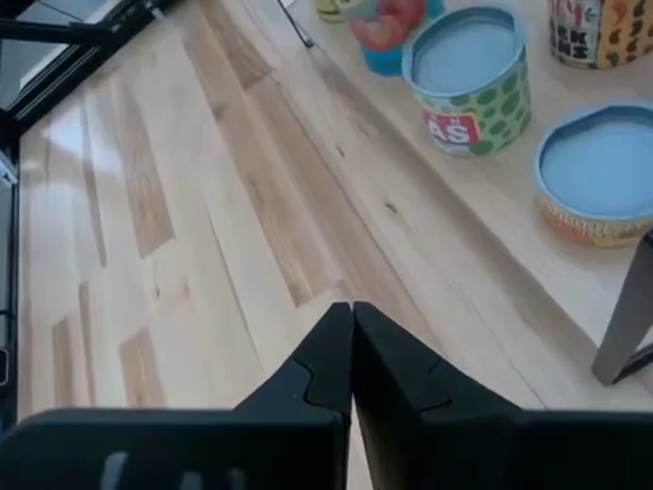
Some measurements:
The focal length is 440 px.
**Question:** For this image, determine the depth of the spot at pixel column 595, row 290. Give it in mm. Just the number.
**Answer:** 253

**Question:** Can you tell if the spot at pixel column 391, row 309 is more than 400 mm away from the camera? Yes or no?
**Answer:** no

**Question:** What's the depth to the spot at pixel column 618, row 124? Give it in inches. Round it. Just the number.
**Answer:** 9

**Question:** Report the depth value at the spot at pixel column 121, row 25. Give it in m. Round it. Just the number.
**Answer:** 0.65

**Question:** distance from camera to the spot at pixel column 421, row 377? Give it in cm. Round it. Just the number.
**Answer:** 7

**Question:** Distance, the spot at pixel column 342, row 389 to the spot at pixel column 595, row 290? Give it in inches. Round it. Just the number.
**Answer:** 9

